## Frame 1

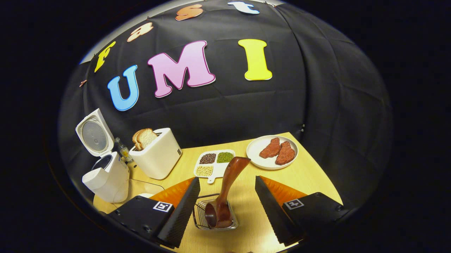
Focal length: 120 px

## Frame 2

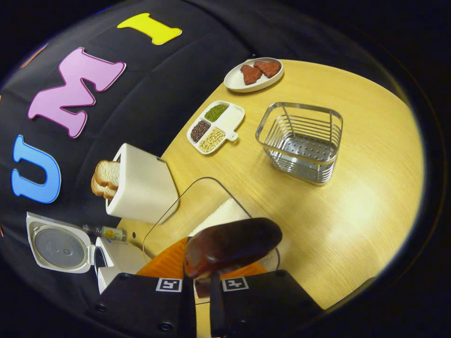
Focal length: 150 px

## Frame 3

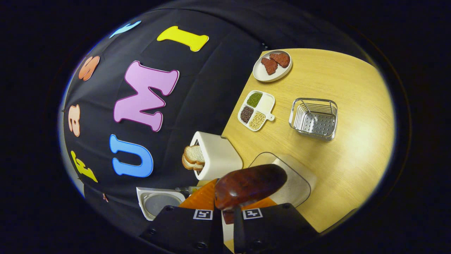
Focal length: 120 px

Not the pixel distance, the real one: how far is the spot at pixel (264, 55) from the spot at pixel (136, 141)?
Approximately 82.6 cm
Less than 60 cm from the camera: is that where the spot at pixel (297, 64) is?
Yes
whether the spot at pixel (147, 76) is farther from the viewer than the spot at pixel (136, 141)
No
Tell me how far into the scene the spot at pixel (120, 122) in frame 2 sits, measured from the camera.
Approximately 42.7 cm
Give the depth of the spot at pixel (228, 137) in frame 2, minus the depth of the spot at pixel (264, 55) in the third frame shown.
-7.5 cm
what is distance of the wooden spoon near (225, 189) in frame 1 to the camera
Approximately 16.9 cm
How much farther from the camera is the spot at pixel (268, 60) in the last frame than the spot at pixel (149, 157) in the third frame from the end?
5.9 cm
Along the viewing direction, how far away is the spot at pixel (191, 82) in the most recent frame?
Approximately 51.4 cm
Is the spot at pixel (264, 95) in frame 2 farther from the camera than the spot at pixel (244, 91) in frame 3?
No
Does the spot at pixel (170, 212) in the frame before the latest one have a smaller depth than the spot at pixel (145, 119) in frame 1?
Yes
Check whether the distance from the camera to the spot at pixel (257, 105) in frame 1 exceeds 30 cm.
Yes
